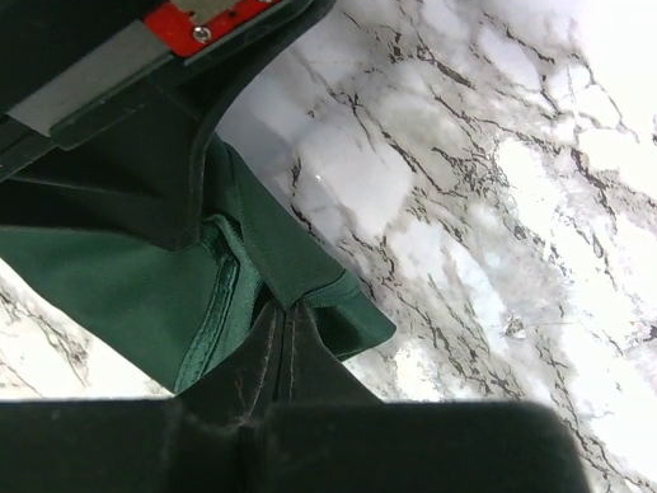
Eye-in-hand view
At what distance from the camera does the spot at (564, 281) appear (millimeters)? 165mm
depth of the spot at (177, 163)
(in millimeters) 128mm
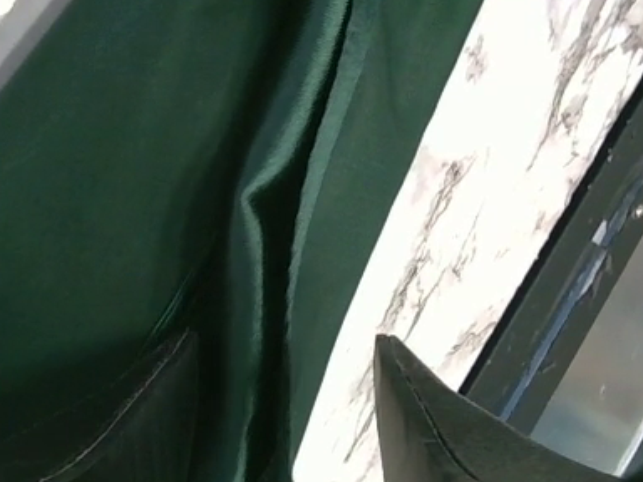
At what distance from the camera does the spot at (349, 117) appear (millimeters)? 159mm
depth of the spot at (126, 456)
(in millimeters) 90mm
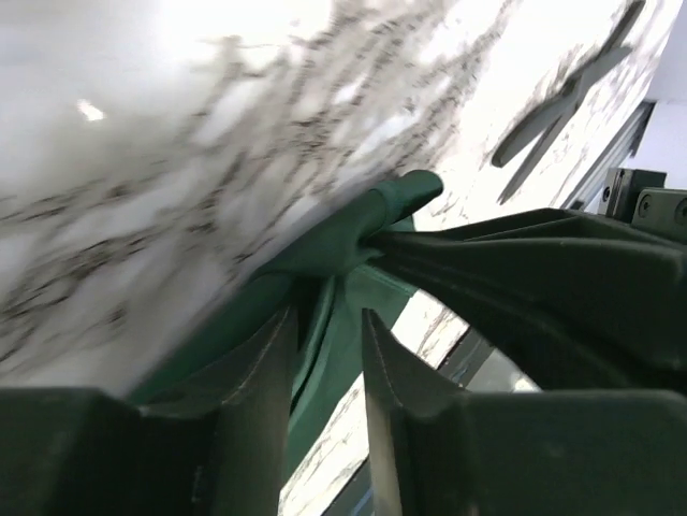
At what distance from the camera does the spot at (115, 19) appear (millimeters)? 85mm
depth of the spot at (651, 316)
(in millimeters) 83mm
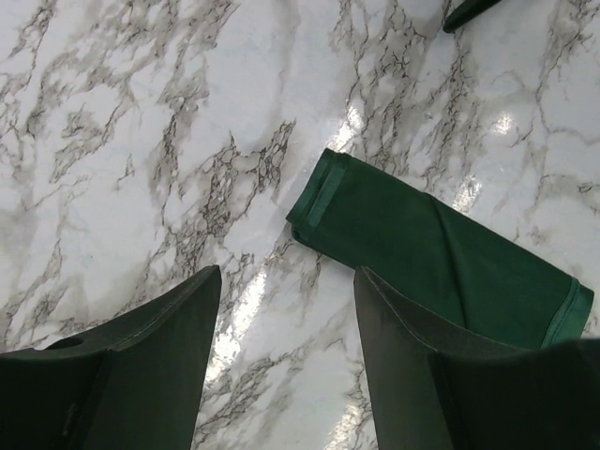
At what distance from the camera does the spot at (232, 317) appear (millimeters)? 313mm
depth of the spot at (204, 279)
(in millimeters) 127mm
